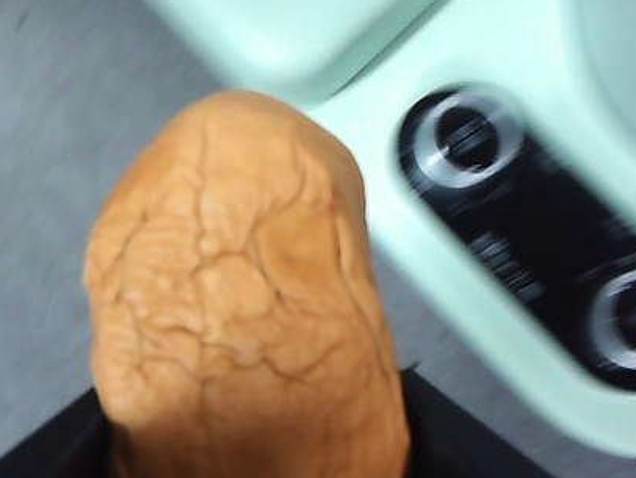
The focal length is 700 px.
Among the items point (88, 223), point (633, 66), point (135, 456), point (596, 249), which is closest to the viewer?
point (135, 456)

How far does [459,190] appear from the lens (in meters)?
0.27

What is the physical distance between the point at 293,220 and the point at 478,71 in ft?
0.63

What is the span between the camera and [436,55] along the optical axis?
28.1 cm

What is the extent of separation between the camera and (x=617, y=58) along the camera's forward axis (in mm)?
247

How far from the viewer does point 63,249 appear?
0.34m

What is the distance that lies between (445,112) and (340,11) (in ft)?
0.17

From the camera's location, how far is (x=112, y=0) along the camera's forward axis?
0.35m

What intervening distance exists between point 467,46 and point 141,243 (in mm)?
208

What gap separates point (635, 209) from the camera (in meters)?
0.27

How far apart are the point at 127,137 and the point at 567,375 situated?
0.22 metres

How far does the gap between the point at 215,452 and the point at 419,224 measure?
18.7 centimetres

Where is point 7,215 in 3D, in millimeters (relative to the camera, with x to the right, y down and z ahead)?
(-156, -12, 344)

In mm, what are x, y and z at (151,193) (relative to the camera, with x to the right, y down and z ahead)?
(-26, -7, 109)

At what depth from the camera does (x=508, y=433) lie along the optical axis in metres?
0.32

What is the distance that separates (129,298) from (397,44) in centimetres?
20.7

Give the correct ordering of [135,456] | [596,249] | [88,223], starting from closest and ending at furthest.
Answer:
[135,456], [596,249], [88,223]

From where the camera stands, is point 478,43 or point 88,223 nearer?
point 478,43

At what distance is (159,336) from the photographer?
0.10m

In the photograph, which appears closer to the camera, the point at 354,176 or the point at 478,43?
the point at 354,176

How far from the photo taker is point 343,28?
0.827 feet

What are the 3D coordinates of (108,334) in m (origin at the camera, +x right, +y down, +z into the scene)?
(-0.031, 0.014, 0.103)

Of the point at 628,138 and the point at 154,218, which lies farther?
the point at 628,138
